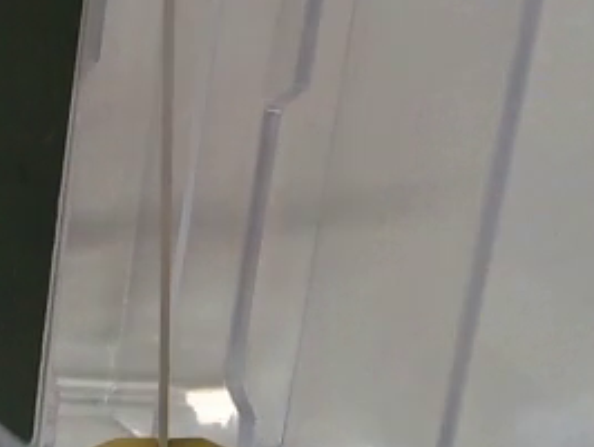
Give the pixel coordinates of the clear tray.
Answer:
(427, 195)

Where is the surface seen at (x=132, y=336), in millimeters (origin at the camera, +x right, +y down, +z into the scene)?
(-38, 26, 201)

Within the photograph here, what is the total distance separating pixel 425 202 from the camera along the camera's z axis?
0.214 m

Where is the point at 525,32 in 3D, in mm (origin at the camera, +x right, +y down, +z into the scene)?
(52, -44, 211)

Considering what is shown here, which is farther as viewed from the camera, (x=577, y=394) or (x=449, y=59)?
(x=577, y=394)

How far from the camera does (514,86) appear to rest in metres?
0.214

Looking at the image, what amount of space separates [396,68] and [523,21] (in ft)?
0.106

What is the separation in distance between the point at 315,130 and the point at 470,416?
85 mm

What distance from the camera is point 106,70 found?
0.184 m

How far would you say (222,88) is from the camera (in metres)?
0.193

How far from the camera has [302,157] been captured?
0.203m

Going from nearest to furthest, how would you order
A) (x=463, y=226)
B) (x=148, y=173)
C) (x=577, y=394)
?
1. (x=148, y=173)
2. (x=463, y=226)
3. (x=577, y=394)

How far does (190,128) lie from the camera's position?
0.193 meters

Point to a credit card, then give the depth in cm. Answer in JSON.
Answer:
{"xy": [166, 195], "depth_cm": 19.5}

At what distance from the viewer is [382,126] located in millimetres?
207

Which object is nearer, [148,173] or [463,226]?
[148,173]

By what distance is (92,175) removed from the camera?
0.620 feet

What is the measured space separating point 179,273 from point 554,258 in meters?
0.094

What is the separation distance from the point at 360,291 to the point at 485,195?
0.124ft
